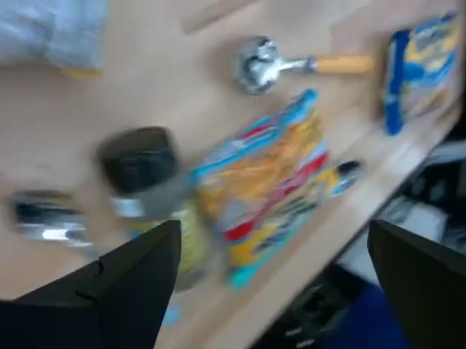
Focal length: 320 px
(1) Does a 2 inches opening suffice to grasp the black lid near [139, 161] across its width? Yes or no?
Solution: yes
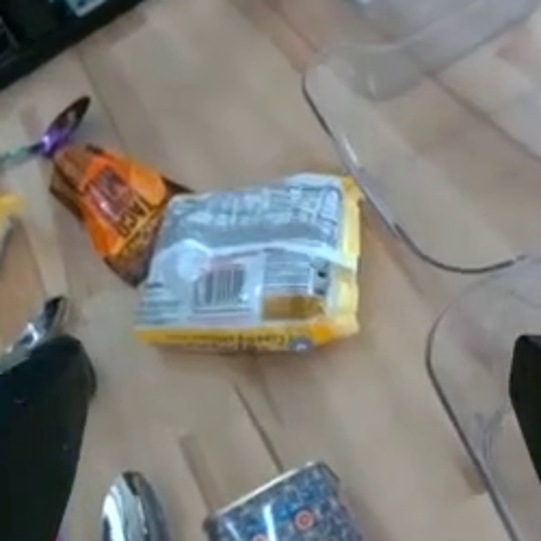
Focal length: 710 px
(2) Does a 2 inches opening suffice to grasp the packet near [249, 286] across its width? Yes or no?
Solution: no
